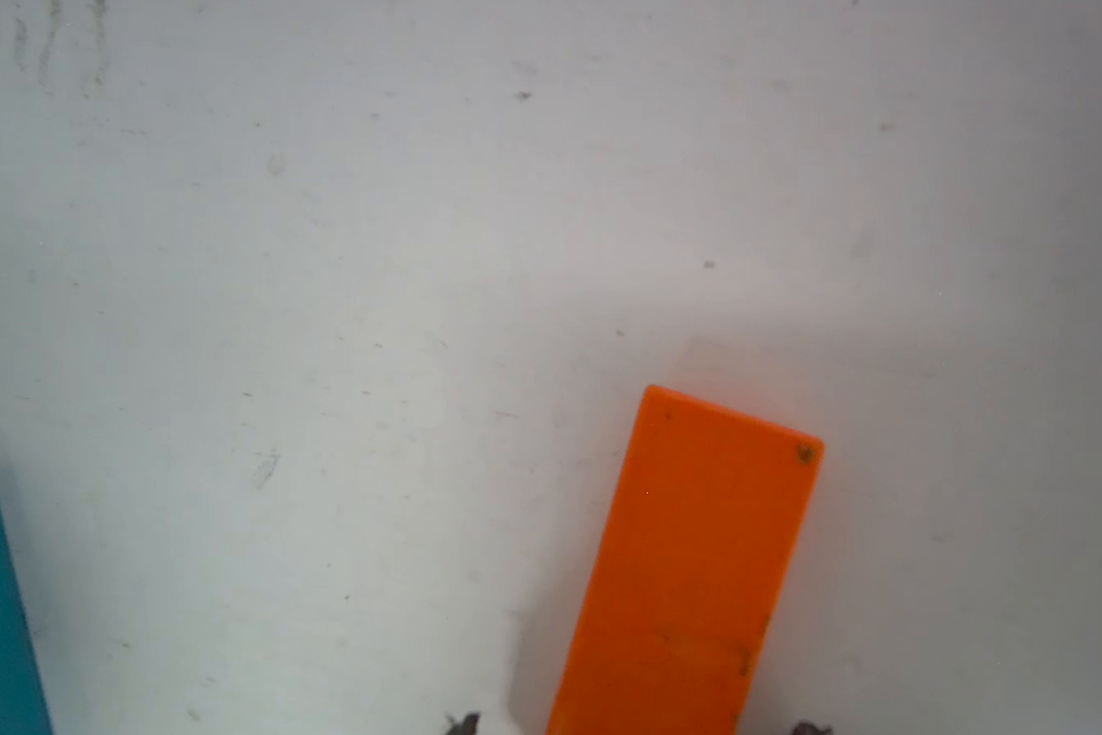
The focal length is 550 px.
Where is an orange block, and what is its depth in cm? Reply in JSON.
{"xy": [716, 474], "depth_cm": 8.1}
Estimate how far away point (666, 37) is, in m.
0.093
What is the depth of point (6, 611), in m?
0.122
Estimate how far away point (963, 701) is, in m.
0.088
